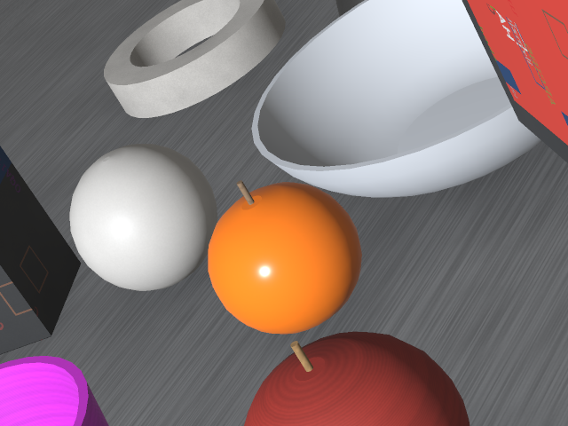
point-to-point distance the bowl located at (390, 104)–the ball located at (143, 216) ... 13.9 cm.
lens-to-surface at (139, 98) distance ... 81.7 cm.
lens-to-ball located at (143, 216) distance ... 60.1 cm.
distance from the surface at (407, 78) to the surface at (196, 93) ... 17.2 cm.
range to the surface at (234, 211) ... 54.3 cm.
